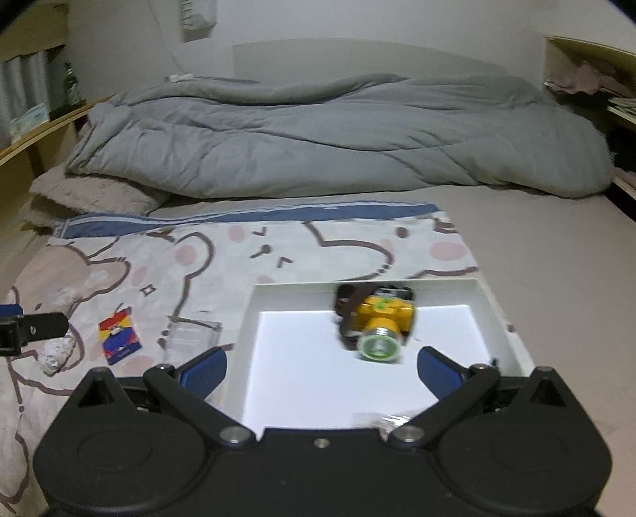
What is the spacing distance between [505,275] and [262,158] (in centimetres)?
59.2

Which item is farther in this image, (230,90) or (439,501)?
(230,90)

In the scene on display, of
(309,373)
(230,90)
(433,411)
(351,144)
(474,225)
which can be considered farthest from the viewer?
(230,90)

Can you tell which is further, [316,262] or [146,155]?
[146,155]

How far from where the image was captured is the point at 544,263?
19.10 inches

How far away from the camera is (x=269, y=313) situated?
408 millimetres

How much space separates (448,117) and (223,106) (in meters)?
0.674

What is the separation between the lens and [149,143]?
60.7cm

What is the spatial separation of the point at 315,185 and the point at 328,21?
2.530ft

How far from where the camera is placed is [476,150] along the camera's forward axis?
2.198ft

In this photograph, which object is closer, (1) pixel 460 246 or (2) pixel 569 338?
(2) pixel 569 338

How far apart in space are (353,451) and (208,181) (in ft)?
2.373

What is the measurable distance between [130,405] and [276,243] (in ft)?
1.507

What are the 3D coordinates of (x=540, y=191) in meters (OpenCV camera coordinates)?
(0.688, -0.268, 0.730)

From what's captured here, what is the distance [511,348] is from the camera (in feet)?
0.957

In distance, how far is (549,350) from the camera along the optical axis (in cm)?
34.1

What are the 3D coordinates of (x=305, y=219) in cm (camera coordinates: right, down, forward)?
(-3.4, -10.6, 55.1)

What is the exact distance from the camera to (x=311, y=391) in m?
0.316

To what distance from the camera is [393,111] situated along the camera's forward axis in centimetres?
72.3

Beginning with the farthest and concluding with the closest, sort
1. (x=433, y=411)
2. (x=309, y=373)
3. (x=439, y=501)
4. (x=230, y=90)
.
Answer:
(x=230, y=90) → (x=309, y=373) → (x=433, y=411) → (x=439, y=501)

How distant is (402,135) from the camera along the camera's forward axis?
669 millimetres

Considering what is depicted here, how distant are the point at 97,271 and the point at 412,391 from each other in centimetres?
60.4

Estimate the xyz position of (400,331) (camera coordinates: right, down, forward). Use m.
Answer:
(0.097, 0.071, 0.364)
